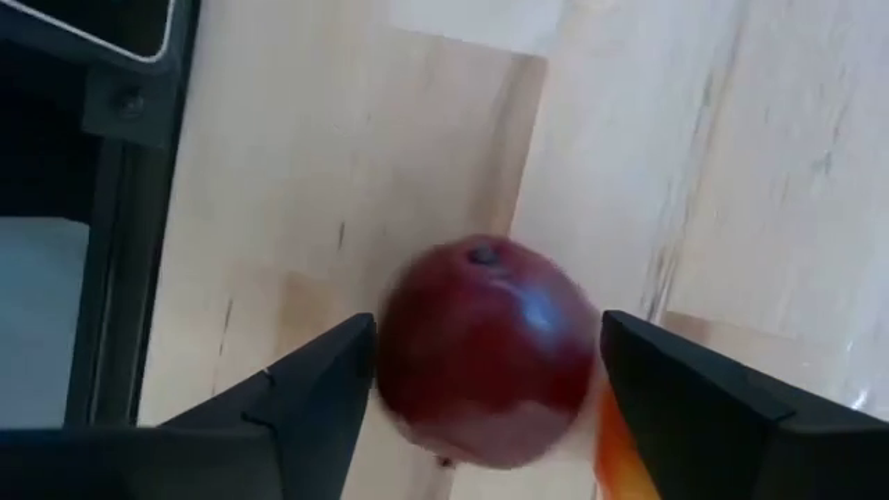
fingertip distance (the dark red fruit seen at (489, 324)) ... 2.6 centimetres
